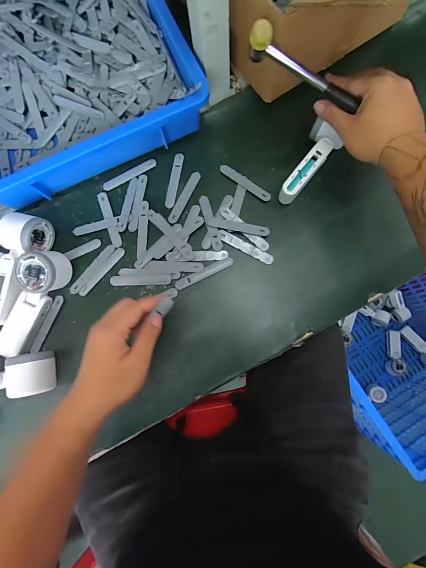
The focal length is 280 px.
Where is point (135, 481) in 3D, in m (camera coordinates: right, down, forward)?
(-0.124, 0.315, 0.439)

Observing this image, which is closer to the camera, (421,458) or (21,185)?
(21,185)

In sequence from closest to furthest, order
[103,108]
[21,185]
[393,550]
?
[21,185], [103,108], [393,550]

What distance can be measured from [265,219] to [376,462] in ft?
4.14

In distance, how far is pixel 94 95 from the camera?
450 mm

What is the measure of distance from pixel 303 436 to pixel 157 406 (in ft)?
0.82

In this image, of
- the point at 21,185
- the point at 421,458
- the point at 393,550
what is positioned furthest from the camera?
the point at 393,550

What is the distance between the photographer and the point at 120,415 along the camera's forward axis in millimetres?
392

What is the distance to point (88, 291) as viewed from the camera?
0.43m

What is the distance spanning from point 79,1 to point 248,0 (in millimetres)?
317

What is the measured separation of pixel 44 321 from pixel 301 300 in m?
0.39

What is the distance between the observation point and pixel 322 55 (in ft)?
1.42

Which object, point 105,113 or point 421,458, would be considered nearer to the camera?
point 105,113

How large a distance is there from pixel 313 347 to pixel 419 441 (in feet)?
1.72

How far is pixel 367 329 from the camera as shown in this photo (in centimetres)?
109.1

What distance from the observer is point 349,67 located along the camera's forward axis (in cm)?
53.9

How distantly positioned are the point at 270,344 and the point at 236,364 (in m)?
0.06

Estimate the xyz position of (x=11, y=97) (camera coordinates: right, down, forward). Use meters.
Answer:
(-0.339, -0.314, 0.463)

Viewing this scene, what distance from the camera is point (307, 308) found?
409mm

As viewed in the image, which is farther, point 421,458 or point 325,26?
point 421,458

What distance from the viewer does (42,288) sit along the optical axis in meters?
0.39

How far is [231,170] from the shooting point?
44.7 cm

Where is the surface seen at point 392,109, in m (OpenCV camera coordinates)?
(0.207, -0.201, 0.318)
